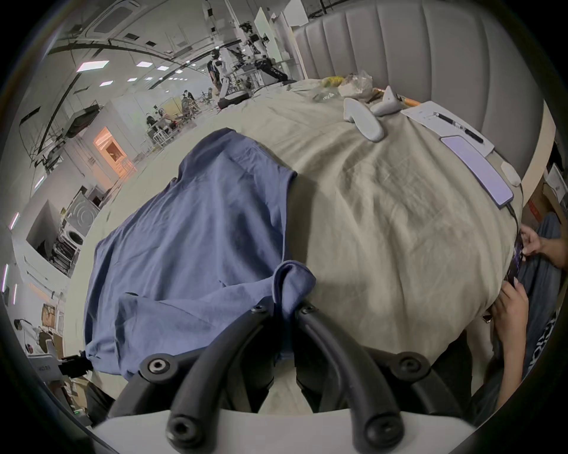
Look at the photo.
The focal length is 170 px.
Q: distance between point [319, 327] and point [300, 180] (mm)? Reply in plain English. Around 180 mm.
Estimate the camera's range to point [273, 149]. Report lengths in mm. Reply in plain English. 283 mm.
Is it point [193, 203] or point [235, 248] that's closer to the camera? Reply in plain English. Pretty sure it's point [235, 248].
